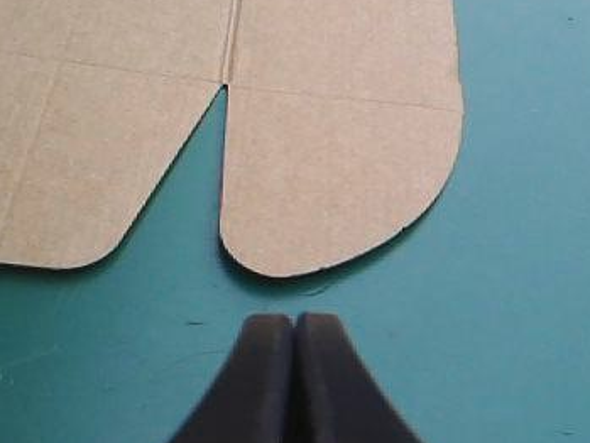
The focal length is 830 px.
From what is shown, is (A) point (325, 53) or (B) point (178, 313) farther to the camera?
(A) point (325, 53)

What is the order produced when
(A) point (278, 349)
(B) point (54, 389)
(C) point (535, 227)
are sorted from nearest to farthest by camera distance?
(A) point (278, 349) → (B) point (54, 389) → (C) point (535, 227)

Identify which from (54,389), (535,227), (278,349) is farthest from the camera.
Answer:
(535,227)

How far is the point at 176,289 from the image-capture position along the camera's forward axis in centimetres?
28.4

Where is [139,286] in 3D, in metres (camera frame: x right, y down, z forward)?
(-0.052, 0.022, 0.283)

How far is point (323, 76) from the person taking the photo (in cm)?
34.9

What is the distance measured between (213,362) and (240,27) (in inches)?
6.27

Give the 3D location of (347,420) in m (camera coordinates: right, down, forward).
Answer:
(0.006, 0.021, 0.091)

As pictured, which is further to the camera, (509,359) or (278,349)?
(509,359)

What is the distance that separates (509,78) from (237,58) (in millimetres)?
119

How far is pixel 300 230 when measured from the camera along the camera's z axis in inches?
11.80

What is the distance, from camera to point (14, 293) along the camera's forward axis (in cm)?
27.6

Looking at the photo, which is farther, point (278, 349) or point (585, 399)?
point (585, 399)

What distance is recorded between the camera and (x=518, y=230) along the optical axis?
0.315 metres

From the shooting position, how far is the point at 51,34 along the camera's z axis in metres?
0.344

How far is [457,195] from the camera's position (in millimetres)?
322

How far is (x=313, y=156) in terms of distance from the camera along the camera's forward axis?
1.058 ft

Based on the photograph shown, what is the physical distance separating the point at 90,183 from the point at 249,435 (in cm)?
22.9

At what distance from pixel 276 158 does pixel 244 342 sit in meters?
0.215

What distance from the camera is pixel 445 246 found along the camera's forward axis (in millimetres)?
307

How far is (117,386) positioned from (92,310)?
28mm

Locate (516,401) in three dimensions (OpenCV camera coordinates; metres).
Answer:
(0.071, 0.057, 0.275)

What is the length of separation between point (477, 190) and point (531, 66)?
80mm
